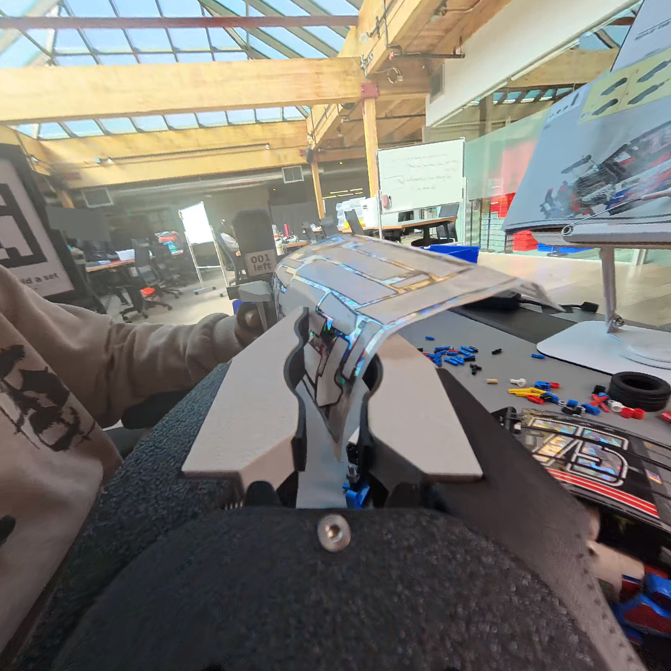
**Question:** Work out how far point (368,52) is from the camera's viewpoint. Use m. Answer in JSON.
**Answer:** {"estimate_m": 4.660}

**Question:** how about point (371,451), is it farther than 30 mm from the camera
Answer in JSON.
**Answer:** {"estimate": true}

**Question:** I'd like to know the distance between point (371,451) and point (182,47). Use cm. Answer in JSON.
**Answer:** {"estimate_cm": 734.4}

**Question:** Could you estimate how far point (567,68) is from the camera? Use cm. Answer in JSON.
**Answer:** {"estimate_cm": 384.4}

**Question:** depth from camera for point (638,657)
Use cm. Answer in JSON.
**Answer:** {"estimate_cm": 13.4}

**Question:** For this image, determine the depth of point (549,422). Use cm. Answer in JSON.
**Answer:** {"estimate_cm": 19.3}

